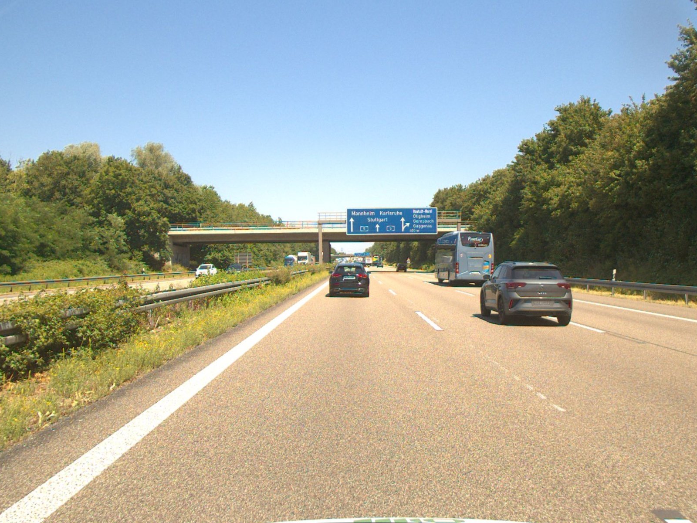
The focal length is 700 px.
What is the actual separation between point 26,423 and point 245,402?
7.11ft

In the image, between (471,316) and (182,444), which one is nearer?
(182,444)

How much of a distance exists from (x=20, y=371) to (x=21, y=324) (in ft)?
3.27

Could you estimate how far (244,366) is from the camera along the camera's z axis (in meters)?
10.3

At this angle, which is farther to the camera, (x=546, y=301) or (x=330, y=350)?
(x=546, y=301)

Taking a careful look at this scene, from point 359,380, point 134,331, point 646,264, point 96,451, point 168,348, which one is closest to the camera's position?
point 96,451

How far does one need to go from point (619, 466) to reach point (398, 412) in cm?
252

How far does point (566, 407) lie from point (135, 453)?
14.4 feet

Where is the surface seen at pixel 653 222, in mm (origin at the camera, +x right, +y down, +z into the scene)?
(18264, -2211, 41547)

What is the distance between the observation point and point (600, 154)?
46787 millimetres

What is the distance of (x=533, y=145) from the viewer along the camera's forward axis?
76.8m

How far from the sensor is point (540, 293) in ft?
52.2

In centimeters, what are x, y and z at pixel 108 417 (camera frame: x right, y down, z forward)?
(-236, 147, 701)

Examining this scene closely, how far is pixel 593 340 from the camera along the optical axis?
562 inches

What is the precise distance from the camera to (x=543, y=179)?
6222cm

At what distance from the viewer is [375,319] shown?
19.1 metres

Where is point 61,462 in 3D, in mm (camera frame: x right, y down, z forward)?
(-2198, 1463, 5474)

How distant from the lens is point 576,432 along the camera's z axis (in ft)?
21.1

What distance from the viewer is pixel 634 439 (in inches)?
241

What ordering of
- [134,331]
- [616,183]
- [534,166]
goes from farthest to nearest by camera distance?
[534,166] → [616,183] → [134,331]

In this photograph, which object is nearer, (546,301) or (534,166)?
(546,301)

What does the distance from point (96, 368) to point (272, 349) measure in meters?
3.27

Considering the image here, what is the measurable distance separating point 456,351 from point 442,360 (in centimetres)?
109
